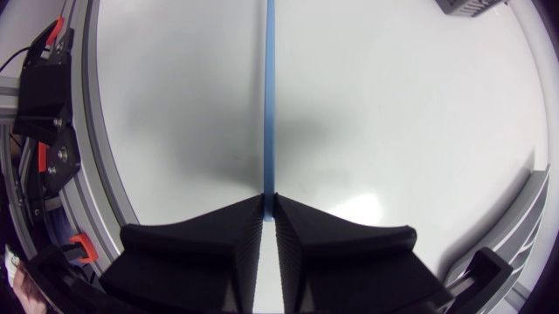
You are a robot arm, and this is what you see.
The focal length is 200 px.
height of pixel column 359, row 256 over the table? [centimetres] 9 cm.
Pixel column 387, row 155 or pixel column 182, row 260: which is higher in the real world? Pixel column 182, row 260.
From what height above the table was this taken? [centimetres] 13 cm.
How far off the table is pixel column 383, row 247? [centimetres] 9 cm.
